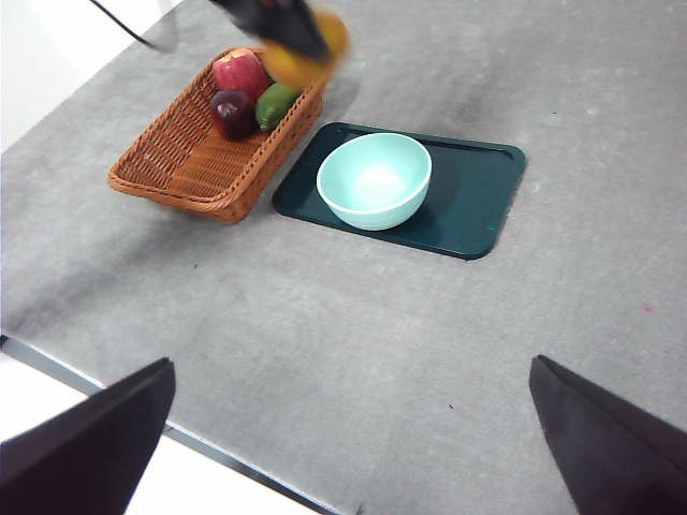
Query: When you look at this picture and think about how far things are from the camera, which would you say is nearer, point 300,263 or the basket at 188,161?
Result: Going with point 300,263.
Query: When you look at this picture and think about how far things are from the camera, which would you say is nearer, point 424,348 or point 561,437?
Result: Going with point 561,437.
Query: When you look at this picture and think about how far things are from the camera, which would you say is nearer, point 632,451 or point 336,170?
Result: Going with point 632,451.
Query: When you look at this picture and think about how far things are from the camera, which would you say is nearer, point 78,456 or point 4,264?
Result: Going with point 78,456.
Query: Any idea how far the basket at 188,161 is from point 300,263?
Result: I get 10.0 inches.
